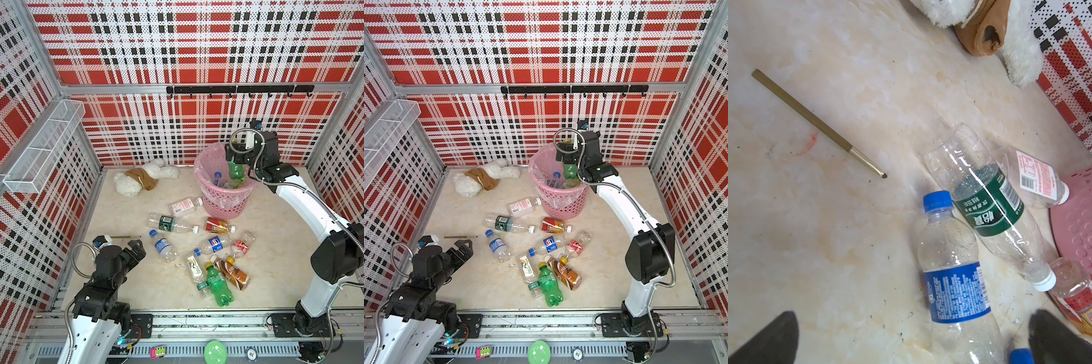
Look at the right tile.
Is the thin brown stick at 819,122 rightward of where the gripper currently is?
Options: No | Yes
No
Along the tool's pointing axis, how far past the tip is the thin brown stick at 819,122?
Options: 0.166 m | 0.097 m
0.166 m
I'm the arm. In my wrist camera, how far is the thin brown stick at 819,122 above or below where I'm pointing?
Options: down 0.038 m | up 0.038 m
up 0.038 m
